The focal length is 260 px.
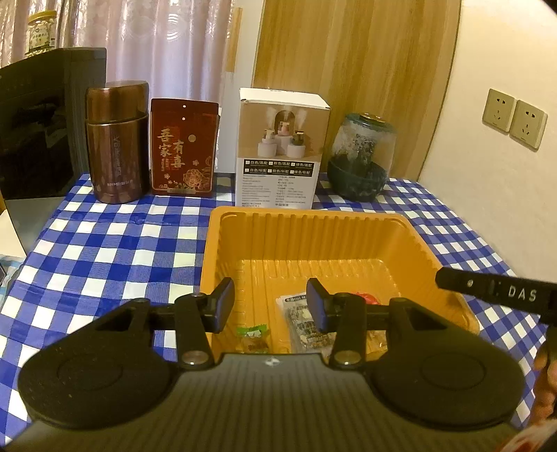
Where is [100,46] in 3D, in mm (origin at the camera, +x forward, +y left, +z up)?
(883, 877, 888)

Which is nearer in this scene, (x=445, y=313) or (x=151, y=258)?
(x=445, y=313)

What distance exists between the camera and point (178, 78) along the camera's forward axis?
3.570ft

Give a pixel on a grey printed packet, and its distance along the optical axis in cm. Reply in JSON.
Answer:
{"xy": [301, 323], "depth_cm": 24.2}

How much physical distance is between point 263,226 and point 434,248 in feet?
1.08

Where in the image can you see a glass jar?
[360,156]

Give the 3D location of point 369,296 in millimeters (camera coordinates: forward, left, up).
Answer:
(293, -120, -94)

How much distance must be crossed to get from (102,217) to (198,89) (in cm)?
102.3

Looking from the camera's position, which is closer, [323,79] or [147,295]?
[147,295]

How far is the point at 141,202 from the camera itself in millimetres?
400

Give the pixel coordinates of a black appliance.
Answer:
(42, 131)

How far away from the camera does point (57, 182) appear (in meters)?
0.50

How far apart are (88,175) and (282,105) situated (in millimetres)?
423

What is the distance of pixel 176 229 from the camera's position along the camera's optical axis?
0.36m

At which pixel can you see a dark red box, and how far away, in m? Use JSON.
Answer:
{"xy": [183, 150], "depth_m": 0.388}

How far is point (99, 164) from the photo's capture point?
0.34 metres

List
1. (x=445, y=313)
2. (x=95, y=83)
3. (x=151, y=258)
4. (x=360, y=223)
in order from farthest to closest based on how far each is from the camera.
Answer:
(x=95, y=83), (x=360, y=223), (x=151, y=258), (x=445, y=313)

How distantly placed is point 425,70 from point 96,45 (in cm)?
143.2

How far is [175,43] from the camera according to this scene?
0.98m

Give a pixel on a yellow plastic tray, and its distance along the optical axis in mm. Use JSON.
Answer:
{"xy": [313, 226], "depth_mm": 334}

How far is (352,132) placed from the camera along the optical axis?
446 millimetres

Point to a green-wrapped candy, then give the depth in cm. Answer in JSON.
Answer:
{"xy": [252, 333], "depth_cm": 23.0}

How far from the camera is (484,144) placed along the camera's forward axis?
444 millimetres
